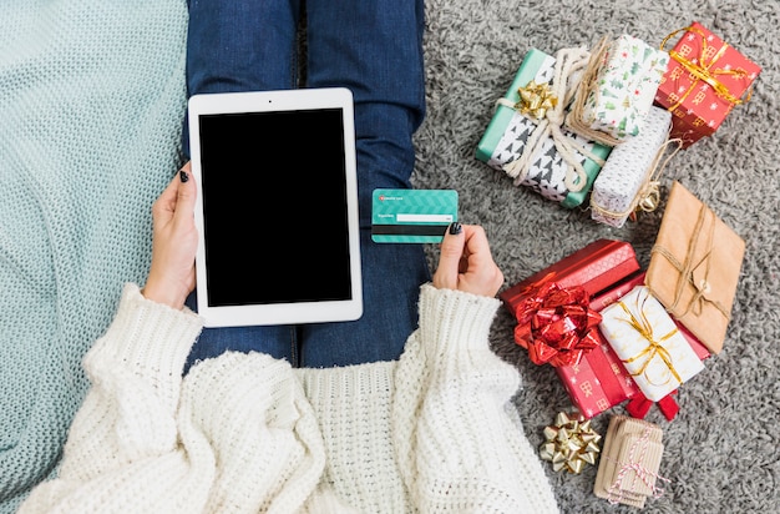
measured depth of the spot at 69,265 (cm) = 92.3
the green foliage print box at 546,149 depth estimate (cm) = 103.7
closer to viewer the red gift box with gold ribbon at 703,82 vs the spot at 424,393 = spot at 424,393
camera range to the tablet (cm) = 93.3
point-to-point distance the tablet at 275,207–the spot at 424,393 (cm) = 24.2
